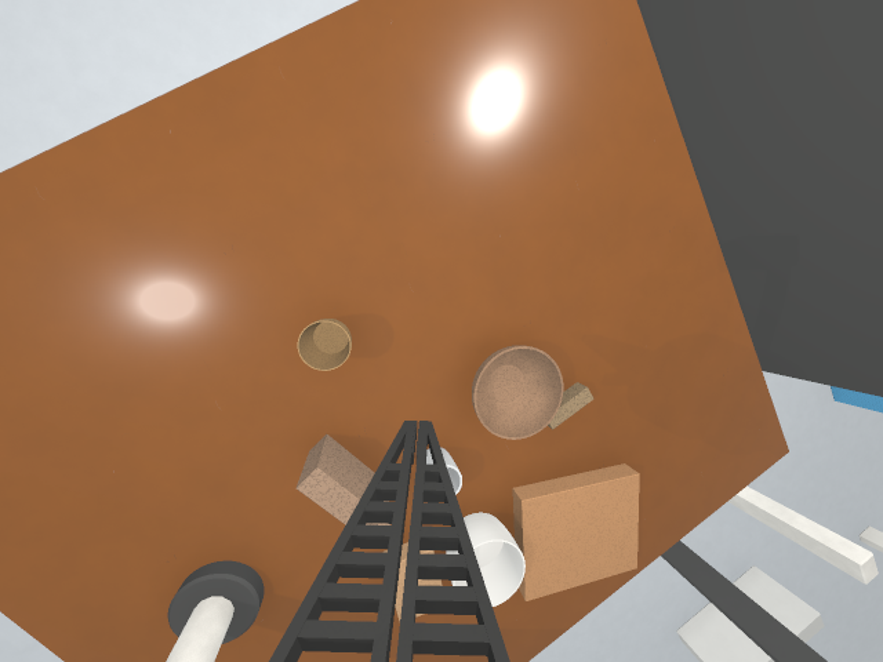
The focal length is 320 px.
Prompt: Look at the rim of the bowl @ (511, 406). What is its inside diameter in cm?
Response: 10.7 centimetres

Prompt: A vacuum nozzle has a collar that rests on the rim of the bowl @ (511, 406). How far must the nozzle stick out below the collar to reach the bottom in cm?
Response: 3.9 centimetres

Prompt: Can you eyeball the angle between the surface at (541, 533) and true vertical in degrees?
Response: 90 degrees

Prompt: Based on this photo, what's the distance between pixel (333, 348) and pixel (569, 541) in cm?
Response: 40.4 centimetres

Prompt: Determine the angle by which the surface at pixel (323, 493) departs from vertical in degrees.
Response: 90 degrees

